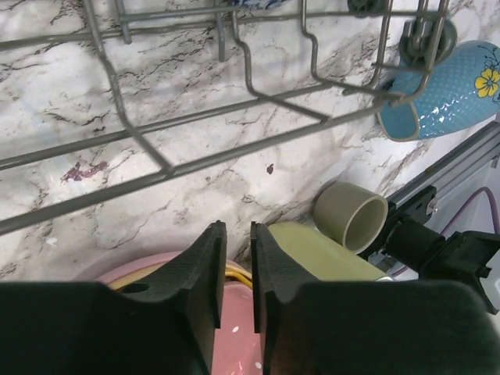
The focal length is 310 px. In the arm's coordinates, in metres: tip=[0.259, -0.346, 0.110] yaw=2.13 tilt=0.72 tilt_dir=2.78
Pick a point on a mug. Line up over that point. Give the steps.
Mug: pixel (349, 214)
Going straight down, the gripper lands at: (168, 169)
Gap right in the image ≈ 0.147 m
Gap up in the image ≈ -0.061 m
Image right, in the arm's axes = (cos(yaw), sin(yaw)) = (cos(2.13), sin(2.13)) = (-0.531, 0.848)
Image up, in the arm's axes = (-sin(yaw), cos(yaw)) = (-0.848, -0.531)
Move = gap right × image right + gap up × image up = 0.147 × (-0.531, 0.848) + (-0.061) × (-0.848, -0.531) = (-0.026, 0.157) m
Goal = tip + move = (0.259, -0.346) + (-0.026, 0.157) = (0.233, -0.189) m
Length of the move = √((-0.026)² + 0.157²) = 0.159 m
Lined up to begin with (within 0.02 m)? 0.159 ≥ 0.02, so no
